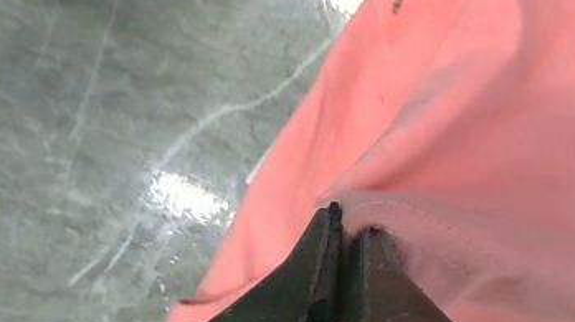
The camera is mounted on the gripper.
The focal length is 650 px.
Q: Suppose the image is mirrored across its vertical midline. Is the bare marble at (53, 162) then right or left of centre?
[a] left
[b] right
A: b
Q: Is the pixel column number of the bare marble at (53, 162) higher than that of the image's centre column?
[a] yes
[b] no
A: b
